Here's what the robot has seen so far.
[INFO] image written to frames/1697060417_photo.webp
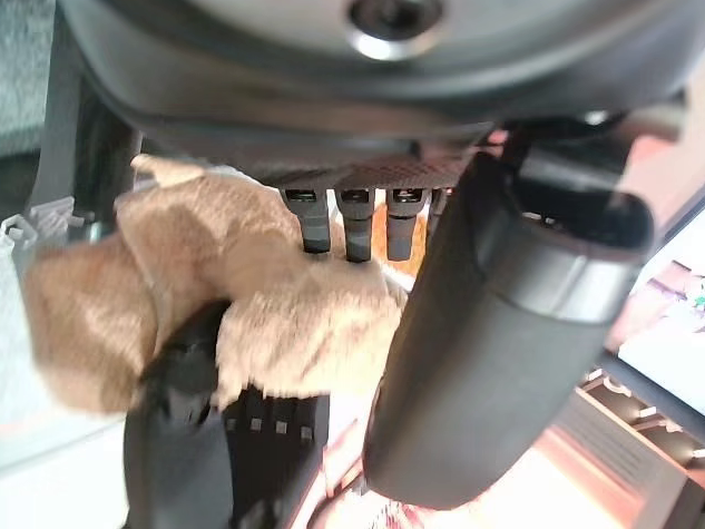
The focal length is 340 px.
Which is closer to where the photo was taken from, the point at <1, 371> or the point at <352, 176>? the point at <352, 176>
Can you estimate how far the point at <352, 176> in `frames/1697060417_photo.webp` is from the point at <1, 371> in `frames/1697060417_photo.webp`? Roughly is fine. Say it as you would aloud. three hundred fifty-one millimetres
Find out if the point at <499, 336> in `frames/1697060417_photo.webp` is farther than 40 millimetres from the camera yes
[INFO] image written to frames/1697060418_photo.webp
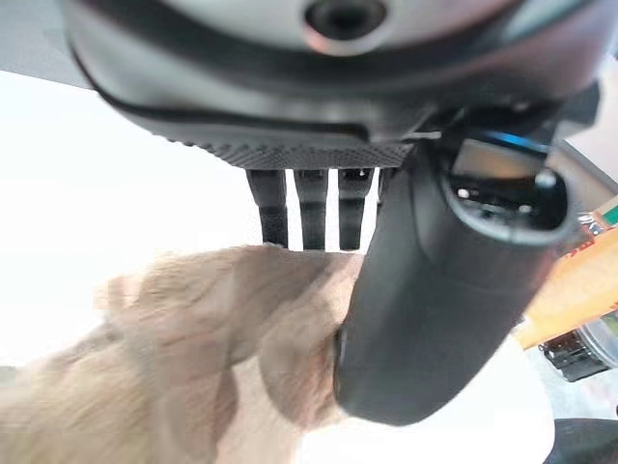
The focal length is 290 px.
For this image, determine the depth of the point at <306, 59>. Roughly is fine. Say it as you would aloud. forty-nine millimetres
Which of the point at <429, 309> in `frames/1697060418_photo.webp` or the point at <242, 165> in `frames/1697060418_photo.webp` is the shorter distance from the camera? the point at <429, 309> in `frames/1697060418_photo.webp`
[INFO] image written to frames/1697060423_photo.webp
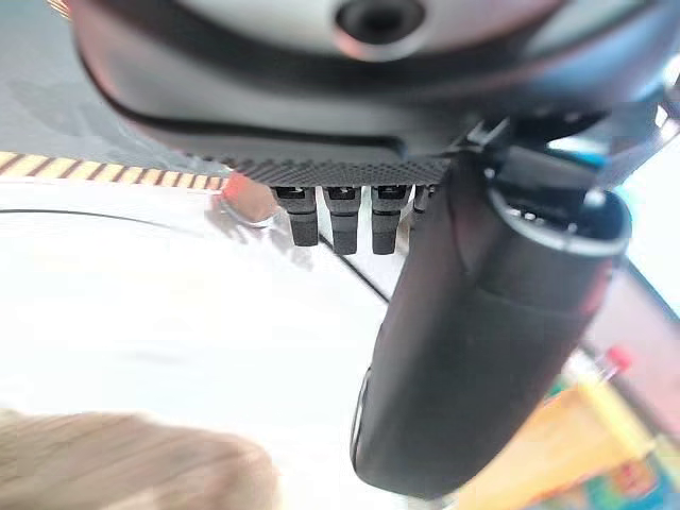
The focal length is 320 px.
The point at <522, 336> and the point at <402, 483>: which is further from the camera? the point at <402, 483>
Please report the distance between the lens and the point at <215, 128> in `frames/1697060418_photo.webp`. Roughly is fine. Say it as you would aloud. sixty-three millimetres
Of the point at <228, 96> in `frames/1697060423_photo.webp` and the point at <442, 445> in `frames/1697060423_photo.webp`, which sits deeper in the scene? the point at <442, 445> in `frames/1697060423_photo.webp`
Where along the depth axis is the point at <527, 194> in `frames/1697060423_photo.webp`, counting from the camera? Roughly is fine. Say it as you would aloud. forty-nine millimetres
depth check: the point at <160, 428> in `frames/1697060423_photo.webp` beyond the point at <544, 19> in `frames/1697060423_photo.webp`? yes
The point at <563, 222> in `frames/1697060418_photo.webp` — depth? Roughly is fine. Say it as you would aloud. forty-nine millimetres
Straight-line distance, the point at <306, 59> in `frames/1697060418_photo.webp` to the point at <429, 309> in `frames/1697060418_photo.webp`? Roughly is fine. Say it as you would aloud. fifty-three millimetres
